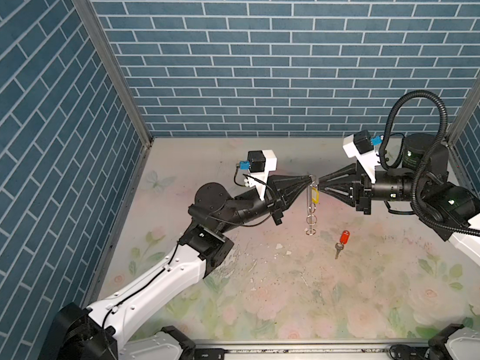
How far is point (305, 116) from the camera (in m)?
1.186
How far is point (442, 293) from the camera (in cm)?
87.2
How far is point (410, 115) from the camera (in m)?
1.198
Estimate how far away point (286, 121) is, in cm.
121.5
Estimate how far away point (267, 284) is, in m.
0.882
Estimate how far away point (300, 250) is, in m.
0.945
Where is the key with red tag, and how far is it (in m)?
(345, 236), 0.966 m
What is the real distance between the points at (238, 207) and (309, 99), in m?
0.639
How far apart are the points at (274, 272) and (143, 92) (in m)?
0.753
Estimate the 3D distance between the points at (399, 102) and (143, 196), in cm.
90.0
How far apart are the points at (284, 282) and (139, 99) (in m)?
0.797
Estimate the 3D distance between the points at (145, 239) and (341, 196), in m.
0.657
